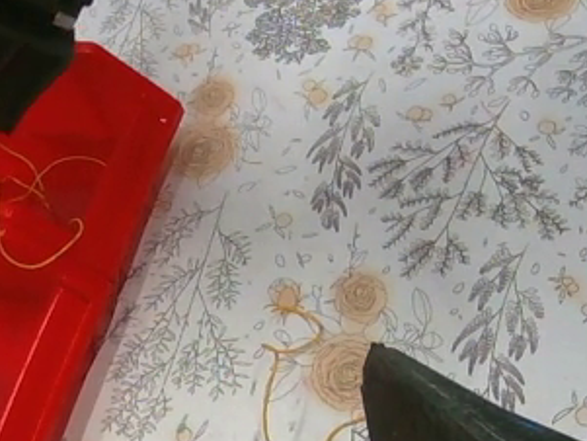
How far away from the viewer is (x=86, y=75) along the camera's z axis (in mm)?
438

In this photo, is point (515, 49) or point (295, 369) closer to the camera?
point (295, 369)

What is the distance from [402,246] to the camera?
0.416 metres

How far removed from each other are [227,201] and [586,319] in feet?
0.643

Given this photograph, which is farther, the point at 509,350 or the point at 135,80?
the point at 135,80

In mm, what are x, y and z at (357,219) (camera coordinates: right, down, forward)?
(34, 0, 430)

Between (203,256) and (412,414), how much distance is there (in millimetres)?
316

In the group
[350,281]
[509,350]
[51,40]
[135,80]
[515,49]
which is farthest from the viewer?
[515,49]

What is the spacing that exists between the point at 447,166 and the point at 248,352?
149 mm

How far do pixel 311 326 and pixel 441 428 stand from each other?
11.37 inches

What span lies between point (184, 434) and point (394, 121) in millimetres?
214

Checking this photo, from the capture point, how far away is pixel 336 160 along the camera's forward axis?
0.453m

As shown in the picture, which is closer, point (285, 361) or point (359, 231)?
point (285, 361)

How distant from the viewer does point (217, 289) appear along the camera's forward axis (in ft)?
1.376

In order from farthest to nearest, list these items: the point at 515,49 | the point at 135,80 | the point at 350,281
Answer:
the point at 515,49 → the point at 135,80 → the point at 350,281

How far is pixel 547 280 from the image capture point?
1.290ft

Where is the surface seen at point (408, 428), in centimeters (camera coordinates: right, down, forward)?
(1.8, 3.3, 12.5)

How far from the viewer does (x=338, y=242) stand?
0.423m

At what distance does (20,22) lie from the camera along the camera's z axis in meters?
0.319

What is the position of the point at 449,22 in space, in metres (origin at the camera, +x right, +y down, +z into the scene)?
(0.092, -0.119, 0.493)

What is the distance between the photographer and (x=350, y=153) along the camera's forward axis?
45.4cm

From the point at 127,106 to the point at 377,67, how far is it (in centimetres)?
15.3

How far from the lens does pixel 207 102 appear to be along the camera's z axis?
0.495 metres
